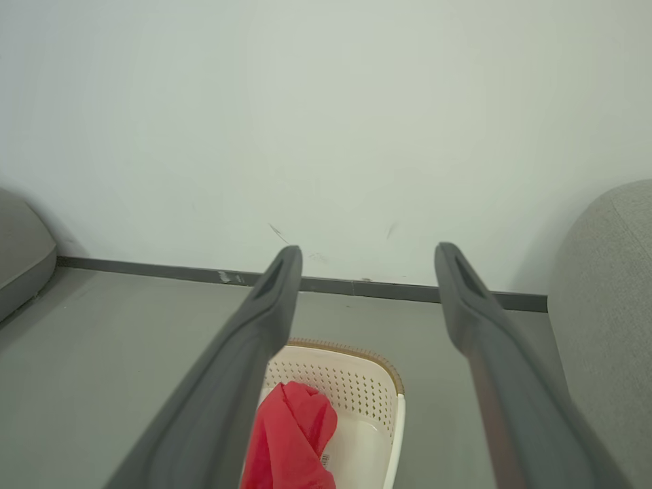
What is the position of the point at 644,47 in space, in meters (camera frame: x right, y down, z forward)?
(0.377, -0.234, 0.350)

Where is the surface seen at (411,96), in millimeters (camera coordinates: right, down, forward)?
(128, -220, 482)

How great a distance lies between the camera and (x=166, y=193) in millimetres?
787

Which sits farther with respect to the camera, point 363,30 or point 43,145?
point 43,145

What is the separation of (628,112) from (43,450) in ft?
3.52

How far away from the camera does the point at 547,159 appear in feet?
1.53

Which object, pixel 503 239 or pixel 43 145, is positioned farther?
pixel 43 145

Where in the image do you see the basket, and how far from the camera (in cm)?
[357,370], 49.3 cm

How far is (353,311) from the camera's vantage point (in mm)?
749

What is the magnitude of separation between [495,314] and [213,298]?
0.87 meters

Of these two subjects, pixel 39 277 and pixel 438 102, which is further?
pixel 39 277

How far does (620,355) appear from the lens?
29.1cm

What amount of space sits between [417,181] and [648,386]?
0.40 meters

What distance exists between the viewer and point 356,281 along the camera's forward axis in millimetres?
755

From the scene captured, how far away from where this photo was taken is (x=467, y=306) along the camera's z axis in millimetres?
79

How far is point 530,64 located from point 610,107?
0.395 feet

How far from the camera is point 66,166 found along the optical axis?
2.771 feet

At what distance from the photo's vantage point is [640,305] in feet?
0.92
